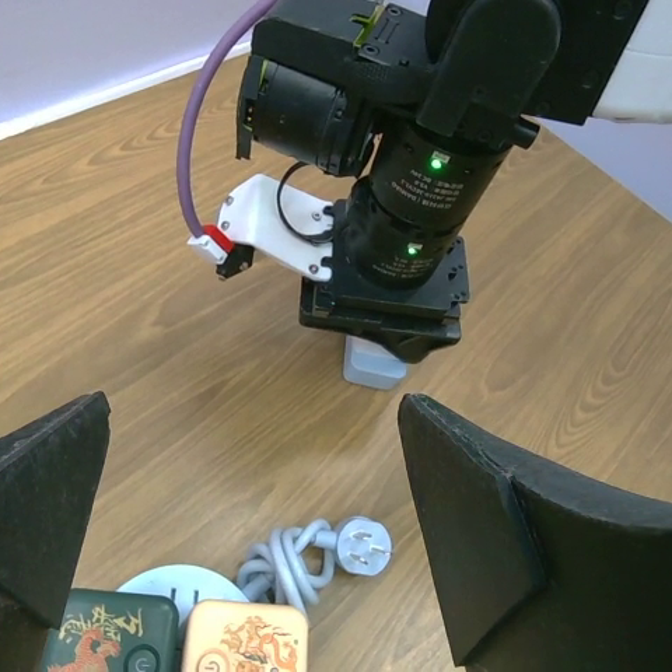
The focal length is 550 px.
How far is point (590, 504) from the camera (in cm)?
7.2
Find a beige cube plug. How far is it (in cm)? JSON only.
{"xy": [233, 636], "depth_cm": 24.6}
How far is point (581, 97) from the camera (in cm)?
19.4
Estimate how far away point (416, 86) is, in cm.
21.3
